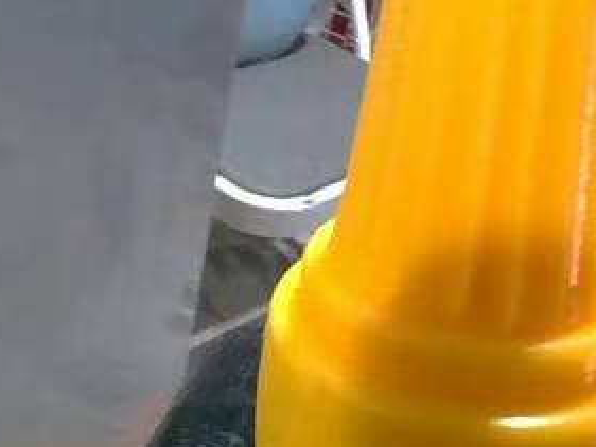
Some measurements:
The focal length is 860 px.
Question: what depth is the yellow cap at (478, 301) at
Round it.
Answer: 6 cm or so.

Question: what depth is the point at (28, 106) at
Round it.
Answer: 41 cm or so.

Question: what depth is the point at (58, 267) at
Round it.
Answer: 49 cm or so.

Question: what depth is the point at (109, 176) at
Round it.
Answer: 50 cm or so.

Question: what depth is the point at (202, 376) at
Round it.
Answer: 8 cm or so.

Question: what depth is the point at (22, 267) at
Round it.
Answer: 46 cm or so.

